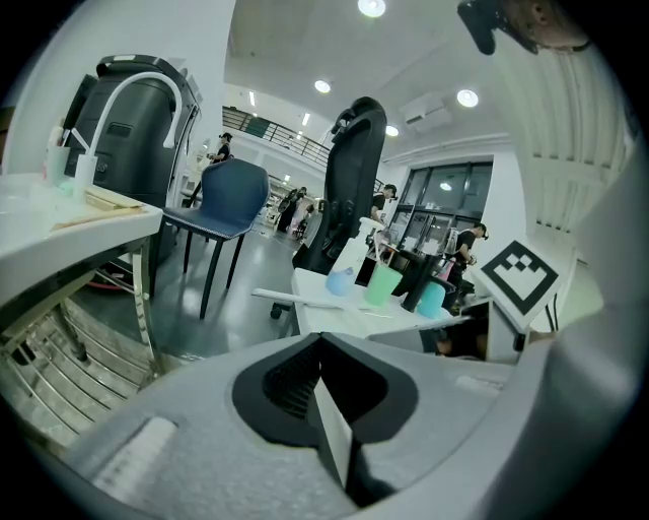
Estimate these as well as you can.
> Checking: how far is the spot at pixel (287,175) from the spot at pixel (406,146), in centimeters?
Roughly 389.9 centimeters.
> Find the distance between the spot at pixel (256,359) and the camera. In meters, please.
It's 0.066 meters away.
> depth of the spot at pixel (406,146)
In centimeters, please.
That's 391.2 centimeters.
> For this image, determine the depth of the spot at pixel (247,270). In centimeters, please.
Maybe 118.2 centimeters.
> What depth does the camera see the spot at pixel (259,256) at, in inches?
The depth is 61.9 inches.
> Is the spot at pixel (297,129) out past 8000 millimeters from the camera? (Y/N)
N
